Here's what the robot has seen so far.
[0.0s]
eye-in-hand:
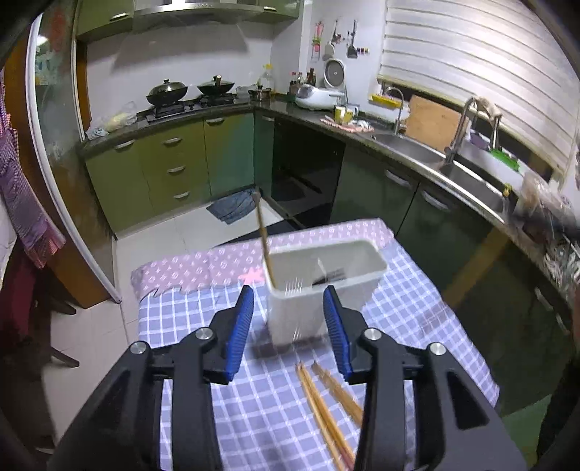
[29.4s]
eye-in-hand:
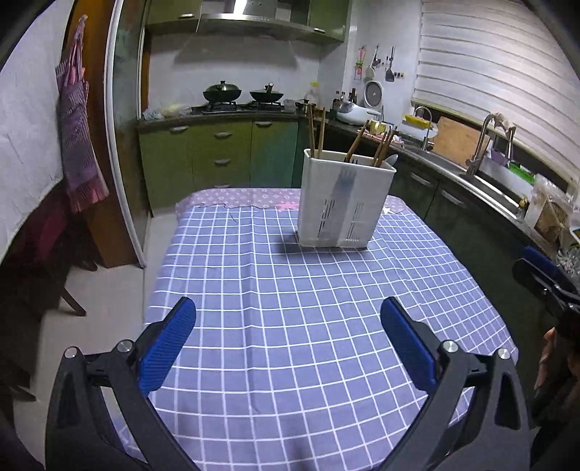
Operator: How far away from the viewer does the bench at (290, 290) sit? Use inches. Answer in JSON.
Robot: {"answer_in": 12.2}
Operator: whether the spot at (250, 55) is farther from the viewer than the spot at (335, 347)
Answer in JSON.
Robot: {"answer": true}
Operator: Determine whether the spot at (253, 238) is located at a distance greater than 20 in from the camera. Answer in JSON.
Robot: {"answer": false}
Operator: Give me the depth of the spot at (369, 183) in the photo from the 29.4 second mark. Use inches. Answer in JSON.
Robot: {"answer_in": 12.6}
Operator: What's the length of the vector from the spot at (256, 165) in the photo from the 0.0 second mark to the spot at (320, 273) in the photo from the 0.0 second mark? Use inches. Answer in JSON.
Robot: {"answer_in": 64.8}
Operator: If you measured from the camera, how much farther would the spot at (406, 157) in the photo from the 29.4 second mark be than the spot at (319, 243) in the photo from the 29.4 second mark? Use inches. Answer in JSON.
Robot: {"answer_in": 19.9}
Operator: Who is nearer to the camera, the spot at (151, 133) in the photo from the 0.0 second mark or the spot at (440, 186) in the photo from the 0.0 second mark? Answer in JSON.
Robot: {"answer": "spot at (440, 186) in the photo from the 0.0 second mark"}
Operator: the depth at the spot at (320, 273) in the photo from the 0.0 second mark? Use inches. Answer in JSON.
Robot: {"answer_in": 11.5}
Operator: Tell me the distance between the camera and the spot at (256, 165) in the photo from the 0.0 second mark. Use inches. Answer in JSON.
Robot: {"answer_in": 69.8}
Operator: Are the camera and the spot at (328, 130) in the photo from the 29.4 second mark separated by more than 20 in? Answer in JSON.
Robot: {"answer": true}
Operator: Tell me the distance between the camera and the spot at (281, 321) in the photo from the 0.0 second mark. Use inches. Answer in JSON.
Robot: {"answer_in": 10.1}
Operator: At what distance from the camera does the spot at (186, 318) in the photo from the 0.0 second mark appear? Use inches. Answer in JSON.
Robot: {"answer_in": 13.4}
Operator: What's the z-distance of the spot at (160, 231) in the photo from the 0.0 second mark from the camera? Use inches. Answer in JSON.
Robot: {"answer_in": 60.4}
